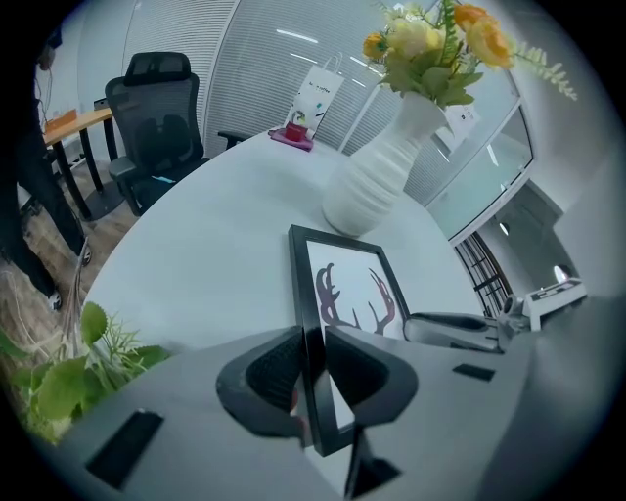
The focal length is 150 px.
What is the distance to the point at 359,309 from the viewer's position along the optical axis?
0.448 ft

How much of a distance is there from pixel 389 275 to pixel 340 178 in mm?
134

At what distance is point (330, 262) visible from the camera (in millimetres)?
148

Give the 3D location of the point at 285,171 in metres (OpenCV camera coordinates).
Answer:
(-0.052, -0.156, 0.266)

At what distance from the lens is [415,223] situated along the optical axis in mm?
444

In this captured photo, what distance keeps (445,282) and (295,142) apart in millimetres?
574

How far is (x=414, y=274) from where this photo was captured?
0.245 meters

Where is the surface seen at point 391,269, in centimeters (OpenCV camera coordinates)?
(10.2, 2.3, 17.4)

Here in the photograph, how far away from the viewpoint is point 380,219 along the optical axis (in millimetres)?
180

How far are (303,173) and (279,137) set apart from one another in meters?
0.210

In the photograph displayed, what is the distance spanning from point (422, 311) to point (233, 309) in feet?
0.853

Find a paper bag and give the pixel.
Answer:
(313, 99)

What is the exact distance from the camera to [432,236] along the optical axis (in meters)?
0.480

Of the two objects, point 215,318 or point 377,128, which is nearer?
point 215,318

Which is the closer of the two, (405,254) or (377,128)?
(405,254)

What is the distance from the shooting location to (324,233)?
157mm

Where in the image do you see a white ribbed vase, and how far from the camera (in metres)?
(378, 175), 0.141 metres

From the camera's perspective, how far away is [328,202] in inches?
7.67

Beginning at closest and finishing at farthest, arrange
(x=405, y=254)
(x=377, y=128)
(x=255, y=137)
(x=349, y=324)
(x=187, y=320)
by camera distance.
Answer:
(x=187, y=320)
(x=349, y=324)
(x=405, y=254)
(x=255, y=137)
(x=377, y=128)
